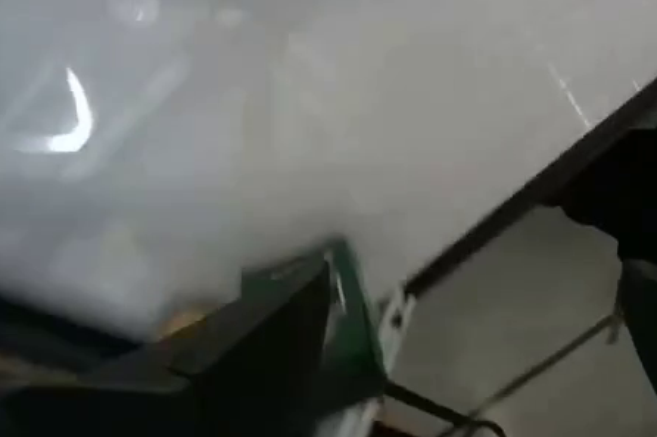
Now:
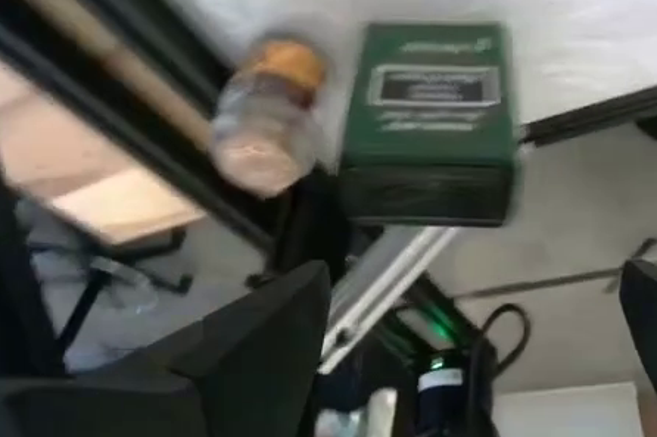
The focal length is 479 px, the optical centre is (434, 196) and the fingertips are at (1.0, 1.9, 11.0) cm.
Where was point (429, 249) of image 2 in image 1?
[363, 415]
